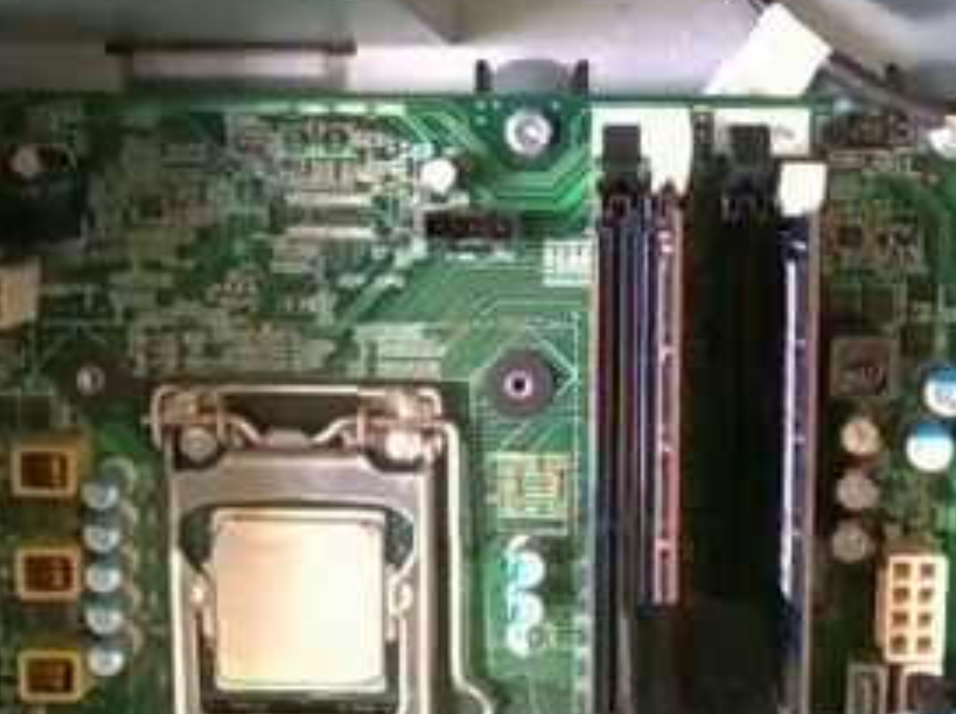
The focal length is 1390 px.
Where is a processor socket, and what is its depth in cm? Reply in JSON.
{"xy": [320, 642], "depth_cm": 24.1}
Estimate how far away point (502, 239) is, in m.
0.23
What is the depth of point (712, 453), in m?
0.24
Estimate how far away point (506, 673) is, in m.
0.25
